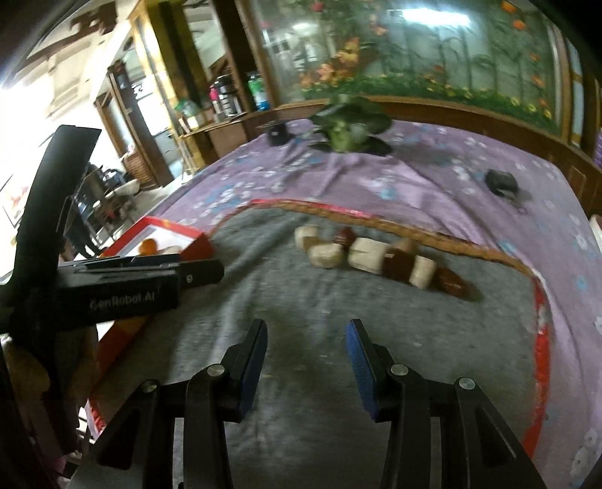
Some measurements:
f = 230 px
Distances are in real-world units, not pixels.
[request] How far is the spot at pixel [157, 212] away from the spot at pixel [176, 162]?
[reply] 401.6 cm
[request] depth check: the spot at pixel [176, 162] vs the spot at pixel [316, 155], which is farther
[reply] the spot at pixel [176, 162]
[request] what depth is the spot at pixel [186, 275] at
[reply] 13.6 cm
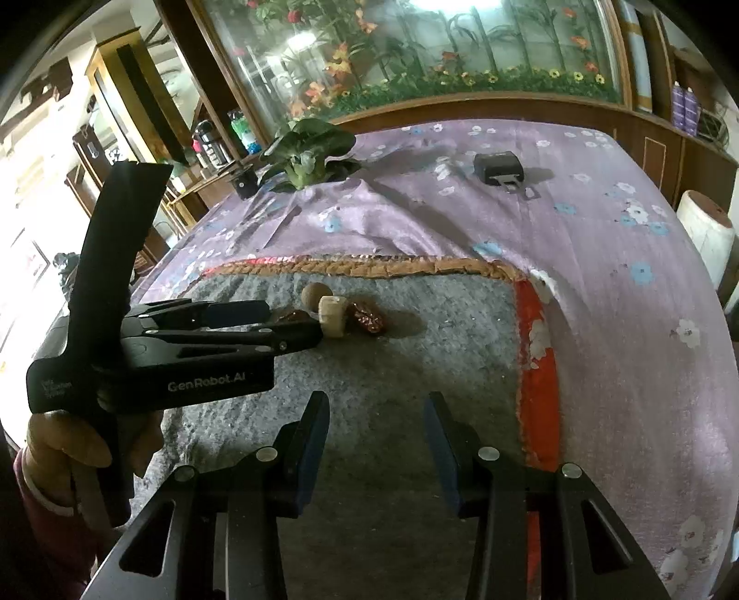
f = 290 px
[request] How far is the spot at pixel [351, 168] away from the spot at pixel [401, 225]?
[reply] 22.8 cm
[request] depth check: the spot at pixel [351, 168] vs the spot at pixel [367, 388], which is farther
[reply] the spot at pixel [351, 168]
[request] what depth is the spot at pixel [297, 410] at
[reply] 16.0 cm
